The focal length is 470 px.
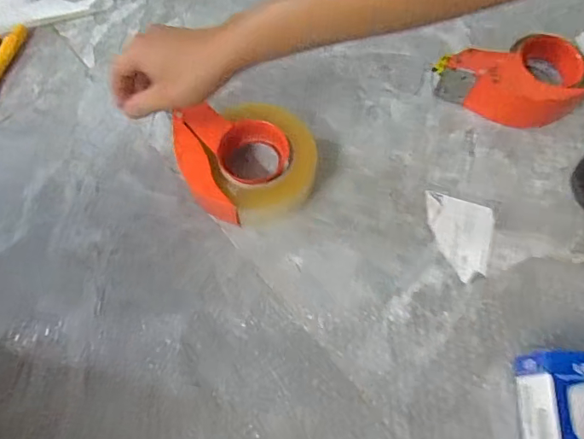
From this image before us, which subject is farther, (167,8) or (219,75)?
(167,8)

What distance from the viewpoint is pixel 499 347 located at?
1.627ft

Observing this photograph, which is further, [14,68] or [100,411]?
[14,68]

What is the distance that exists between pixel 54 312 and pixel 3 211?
143mm

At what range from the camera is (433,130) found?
598mm

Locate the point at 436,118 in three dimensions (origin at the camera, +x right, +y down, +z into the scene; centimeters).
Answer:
(18.6, -13.0, 60.4)

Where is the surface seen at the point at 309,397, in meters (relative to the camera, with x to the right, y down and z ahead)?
(0.018, 0.181, 0.482)

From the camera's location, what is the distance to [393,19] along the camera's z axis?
1.113ft

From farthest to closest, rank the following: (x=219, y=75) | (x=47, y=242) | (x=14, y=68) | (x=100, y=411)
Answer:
(x=14, y=68)
(x=47, y=242)
(x=100, y=411)
(x=219, y=75)

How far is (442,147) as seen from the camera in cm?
58.8

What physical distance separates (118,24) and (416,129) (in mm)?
428

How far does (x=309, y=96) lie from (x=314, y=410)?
14.77 inches

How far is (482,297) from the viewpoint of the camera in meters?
0.52

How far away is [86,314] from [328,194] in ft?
0.98

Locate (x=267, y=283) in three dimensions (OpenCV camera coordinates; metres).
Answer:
(-0.027, 0.070, 0.524)

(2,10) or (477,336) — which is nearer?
(477,336)

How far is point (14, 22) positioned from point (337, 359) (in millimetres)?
600

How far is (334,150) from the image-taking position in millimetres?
584

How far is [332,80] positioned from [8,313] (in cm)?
46.7

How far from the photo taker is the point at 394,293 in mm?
520

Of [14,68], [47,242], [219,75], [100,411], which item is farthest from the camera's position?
[14,68]

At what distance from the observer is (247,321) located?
19.94 inches

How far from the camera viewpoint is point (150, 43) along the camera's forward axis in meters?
0.41
